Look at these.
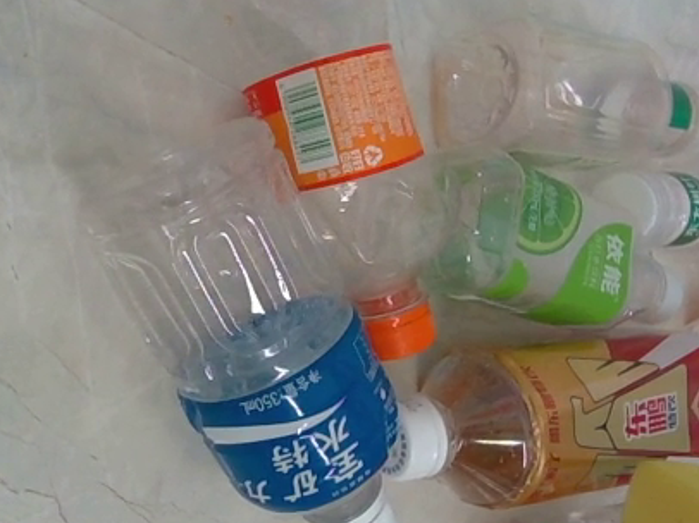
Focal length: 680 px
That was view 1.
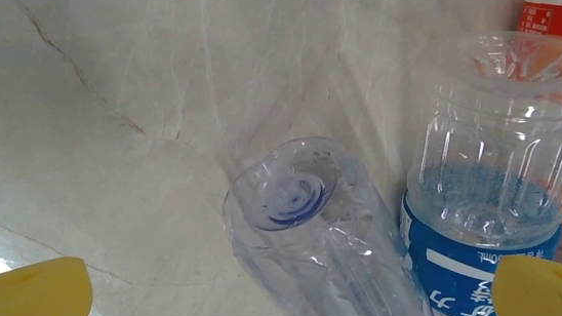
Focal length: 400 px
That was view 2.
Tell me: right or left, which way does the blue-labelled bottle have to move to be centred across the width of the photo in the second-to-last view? right
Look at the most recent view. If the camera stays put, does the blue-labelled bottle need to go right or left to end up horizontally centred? left
